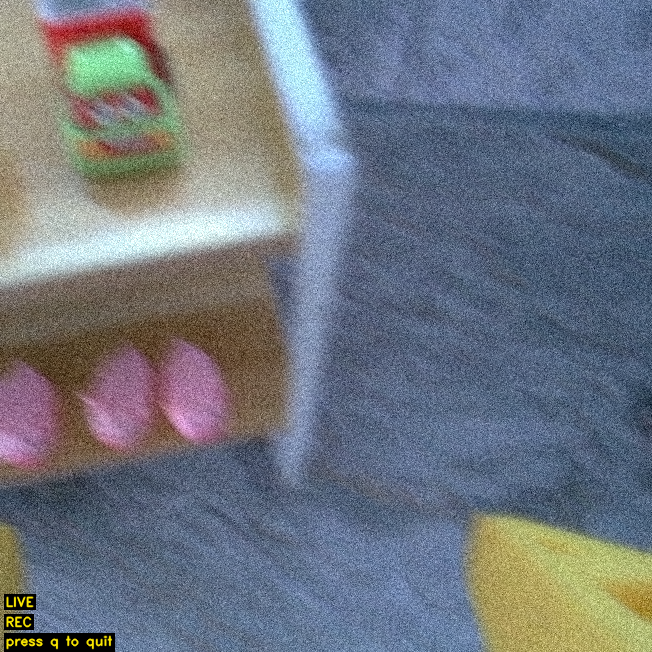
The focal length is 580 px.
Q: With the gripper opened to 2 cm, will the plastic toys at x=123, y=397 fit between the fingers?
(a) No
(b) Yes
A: a
